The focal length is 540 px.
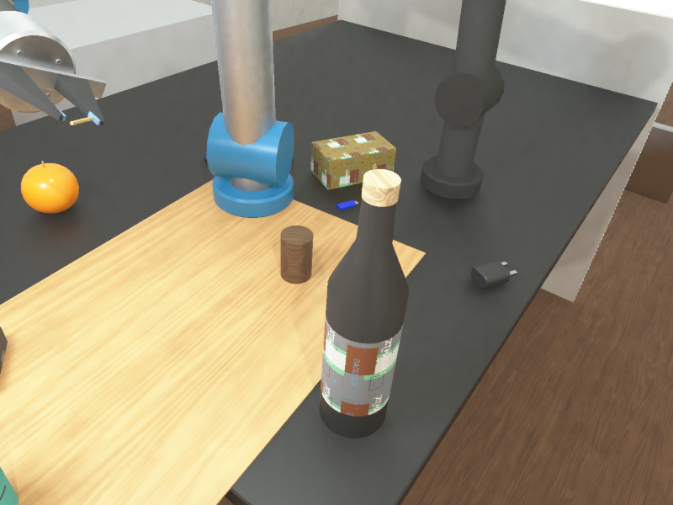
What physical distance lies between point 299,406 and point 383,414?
0.318ft

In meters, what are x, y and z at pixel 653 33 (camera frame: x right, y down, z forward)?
(0.796, -0.550, 1.365)

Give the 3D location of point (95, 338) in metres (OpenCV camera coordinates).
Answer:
(-0.299, 0.107, 0.674)

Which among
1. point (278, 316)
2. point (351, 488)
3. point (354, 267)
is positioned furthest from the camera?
point (278, 316)

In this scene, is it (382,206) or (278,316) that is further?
(278,316)

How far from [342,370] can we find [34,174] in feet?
1.996

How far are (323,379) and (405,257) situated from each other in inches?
12.78

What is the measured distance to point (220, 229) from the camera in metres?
0.869

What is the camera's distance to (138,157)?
40.88 inches

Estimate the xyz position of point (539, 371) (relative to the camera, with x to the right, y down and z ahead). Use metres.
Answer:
(0.602, 0.353, 1.612)

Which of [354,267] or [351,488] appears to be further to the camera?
[351,488]

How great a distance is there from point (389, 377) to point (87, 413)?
1.080ft

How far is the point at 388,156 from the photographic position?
100.6 cm

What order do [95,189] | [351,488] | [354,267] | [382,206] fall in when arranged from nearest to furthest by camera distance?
[382,206], [354,267], [351,488], [95,189]

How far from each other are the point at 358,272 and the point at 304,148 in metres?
0.687

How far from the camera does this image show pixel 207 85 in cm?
134.0

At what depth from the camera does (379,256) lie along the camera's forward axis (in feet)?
1.513

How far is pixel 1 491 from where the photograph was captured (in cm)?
47.0

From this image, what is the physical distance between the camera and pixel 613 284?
1957 millimetres

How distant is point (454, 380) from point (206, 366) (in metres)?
0.300

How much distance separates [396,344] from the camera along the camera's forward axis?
52.1 cm

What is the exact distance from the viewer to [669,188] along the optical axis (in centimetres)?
238.9
